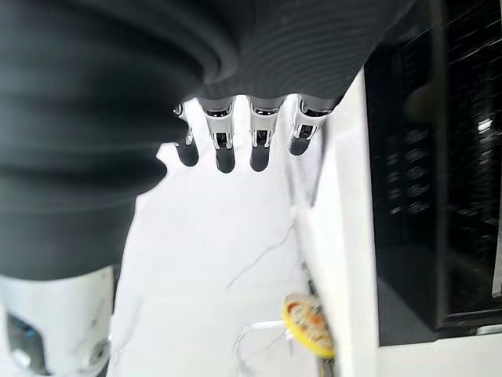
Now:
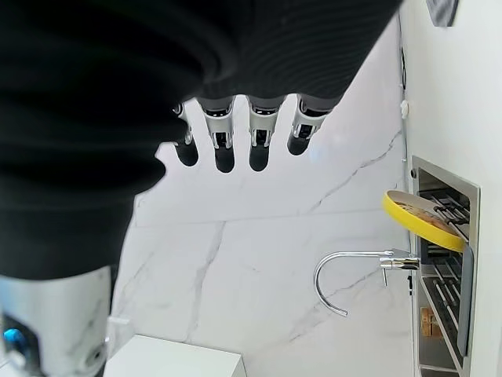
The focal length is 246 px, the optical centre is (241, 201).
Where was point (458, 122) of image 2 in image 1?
[322, 271]
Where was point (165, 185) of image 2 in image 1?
hidden
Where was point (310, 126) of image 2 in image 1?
on the gripper
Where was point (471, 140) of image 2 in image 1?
[328, 296]
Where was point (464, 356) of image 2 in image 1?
out of view
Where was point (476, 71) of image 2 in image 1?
[328, 261]
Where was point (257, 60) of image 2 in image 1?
on the gripper
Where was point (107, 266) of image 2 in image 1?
on the gripper
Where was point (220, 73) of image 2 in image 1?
on the gripper
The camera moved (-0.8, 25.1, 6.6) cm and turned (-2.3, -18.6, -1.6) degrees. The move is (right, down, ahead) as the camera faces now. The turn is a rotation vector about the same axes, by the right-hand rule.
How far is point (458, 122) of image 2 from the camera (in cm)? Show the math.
In image 1: (322, 271)
Lens distortion: small
Without the rotation = (322, 271) rotated by (2.3, 18.6, 1.6) degrees = (421, 276)
Disparity in y = 276 - 122 = 154 px
Pixels from centre = 276 - 201 = 75 px
Depth = (focal length · move down - pixels from centre · move ahead) / disparity = (246 · 25.1 - 75 · 6.6) / 154 = (6174.6 - 495) / 154 = 5679.6 / 154 = 36.9 cm
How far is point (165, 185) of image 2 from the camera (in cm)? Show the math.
In image 1: hidden, so can't triangulate
Depth by eye ≈ 115.6 cm
